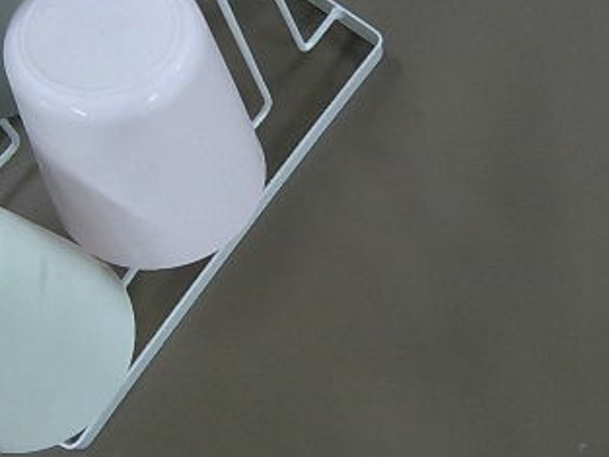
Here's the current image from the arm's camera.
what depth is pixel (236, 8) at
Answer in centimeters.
43.4 cm

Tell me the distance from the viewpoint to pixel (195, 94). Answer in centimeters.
26.5 cm

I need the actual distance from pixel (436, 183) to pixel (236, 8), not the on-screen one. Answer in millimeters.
126 mm

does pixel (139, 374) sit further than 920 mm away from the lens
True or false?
false

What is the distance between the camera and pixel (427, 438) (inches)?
14.9 in

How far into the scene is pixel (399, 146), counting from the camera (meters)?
0.412 m

